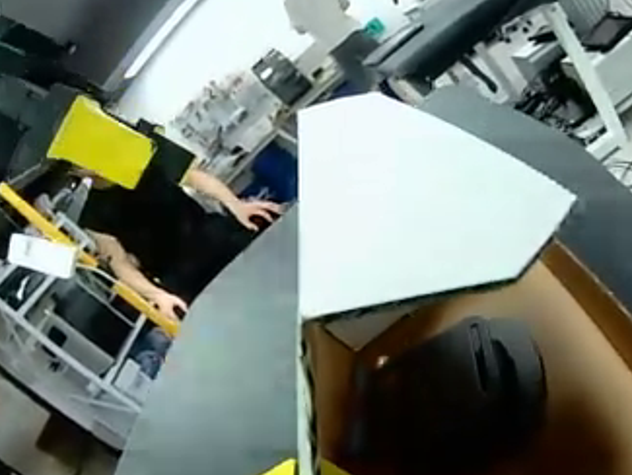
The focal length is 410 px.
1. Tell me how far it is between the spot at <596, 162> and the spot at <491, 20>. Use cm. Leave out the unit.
110.3
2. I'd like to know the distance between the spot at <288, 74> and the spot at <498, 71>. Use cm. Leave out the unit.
262.4
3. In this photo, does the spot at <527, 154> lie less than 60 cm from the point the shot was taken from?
yep
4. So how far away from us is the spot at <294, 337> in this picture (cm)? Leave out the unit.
35.9
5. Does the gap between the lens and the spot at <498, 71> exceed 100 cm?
yep
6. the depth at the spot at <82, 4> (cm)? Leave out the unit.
319.8
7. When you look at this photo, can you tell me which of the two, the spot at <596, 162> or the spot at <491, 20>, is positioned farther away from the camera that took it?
spot at <491, 20>
